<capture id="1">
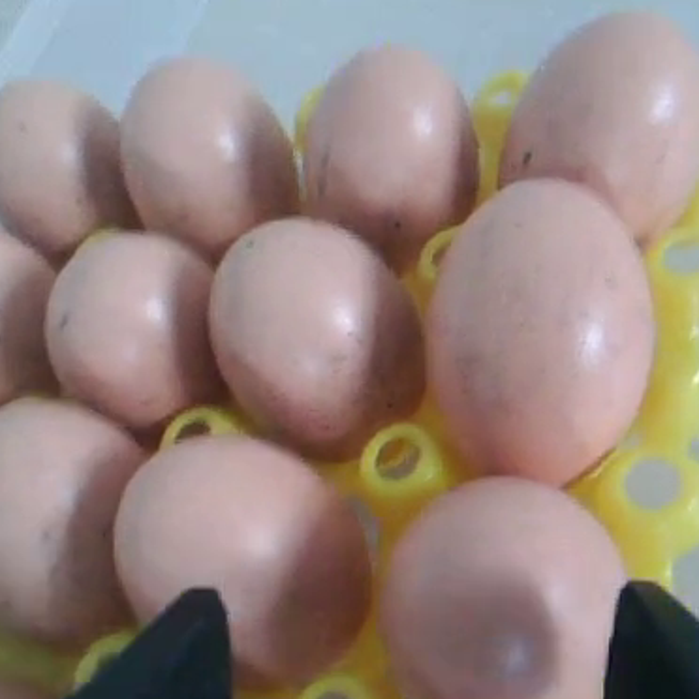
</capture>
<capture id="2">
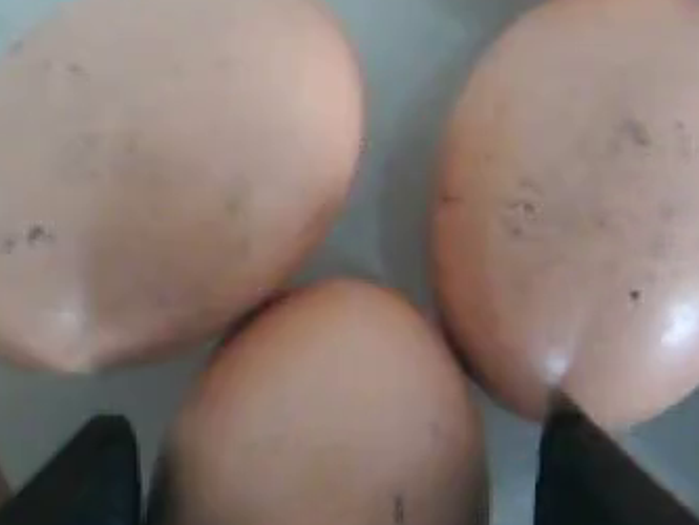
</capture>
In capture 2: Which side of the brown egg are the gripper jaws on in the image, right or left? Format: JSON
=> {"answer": "right"}
